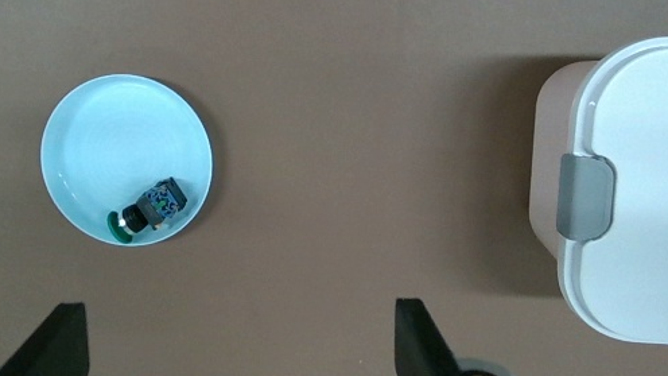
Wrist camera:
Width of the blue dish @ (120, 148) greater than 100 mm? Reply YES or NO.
YES
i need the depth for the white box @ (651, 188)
Approx. 38.0 cm
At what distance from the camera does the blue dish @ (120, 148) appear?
Approx. 56.5 cm
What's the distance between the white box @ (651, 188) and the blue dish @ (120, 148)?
Approx. 48.2 cm
